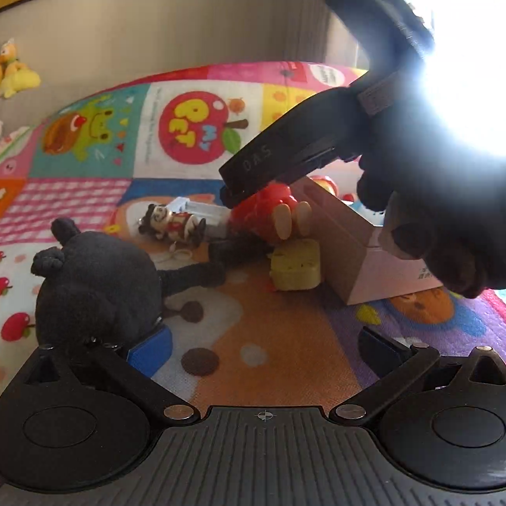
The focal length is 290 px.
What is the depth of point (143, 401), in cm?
6.3
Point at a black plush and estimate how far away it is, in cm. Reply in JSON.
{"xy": [96, 288], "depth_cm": 12.0}
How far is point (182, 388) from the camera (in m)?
0.15
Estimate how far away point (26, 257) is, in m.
0.22
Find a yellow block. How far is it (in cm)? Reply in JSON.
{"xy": [295, 265], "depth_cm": 21.5}
